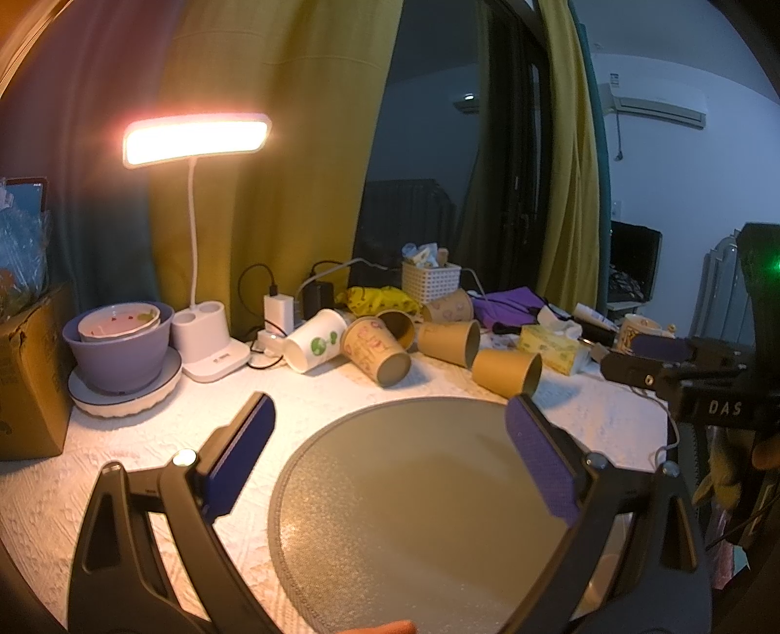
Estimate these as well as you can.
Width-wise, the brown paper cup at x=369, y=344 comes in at 6.1 cm.
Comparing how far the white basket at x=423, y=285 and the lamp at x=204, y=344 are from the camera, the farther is the white basket.
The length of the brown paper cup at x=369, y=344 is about 10.1 cm.
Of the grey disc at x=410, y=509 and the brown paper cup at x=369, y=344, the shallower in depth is the grey disc.
